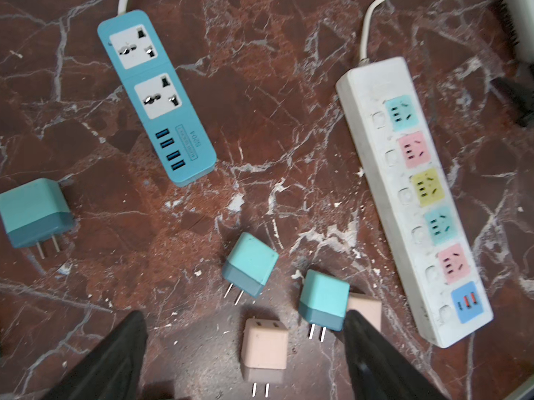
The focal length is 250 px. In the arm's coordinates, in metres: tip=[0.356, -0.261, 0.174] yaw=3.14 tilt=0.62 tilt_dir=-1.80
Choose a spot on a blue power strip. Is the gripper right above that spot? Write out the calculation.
Blue power strip: at (157, 96)
Going straight down, the gripper lands at: (218, 259)
Error right in the picture ≈ -0.060 m
Error up in the picture ≈ 0.149 m
Picture right, in the arm's axes = (cos(yaw), sin(yaw)) = (cos(3.14), sin(3.14)) = (-1.000, 0.002)
Picture up, in the arm's axes = (-sin(yaw), cos(yaw)) = (-0.002, -1.000)
Move = error right × picture right + error up × picture up = -0.060 × (-1.000, 0.002) + 0.149 × (-0.002, -1.000) = (0.060, -0.149) m
New position = tip + move = (0.356, -0.261) + (0.060, -0.149) = (0.416, -0.410) m
Length of the move = √(0.060² + (-0.149)²) = 0.161 m
Lined up (within 0.02 m)? 0.161 ≥ 0.02, so no
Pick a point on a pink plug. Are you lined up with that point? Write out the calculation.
Pink plug: at (264, 346)
Going straight down, the gripper lands at: (218, 259)
Error right in the picture ≈ 0.043 m
Error up in the picture ≈ -0.073 m
Picture right, in the arm's axes = (cos(yaw), sin(yaw)) = (cos(3.14), sin(3.14)) = (-1.000, 0.002)
Picture up, in the arm's axes = (-sin(yaw), cos(yaw)) = (-0.002, -1.000)
Move = error right × picture right + error up × picture up = 0.043 × (-1.000, 0.002) + (-0.073) × (-0.002, -1.000) = (-0.043, 0.073) m
New position = tip + move = (0.356, -0.261) + (-0.043, 0.073) = (0.313, -0.188) m
Length of the move = √((-0.043)² + 0.073²) = 0.085 m
Lined up (within 0.02 m)? 0.085 ≥ 0.02, so no
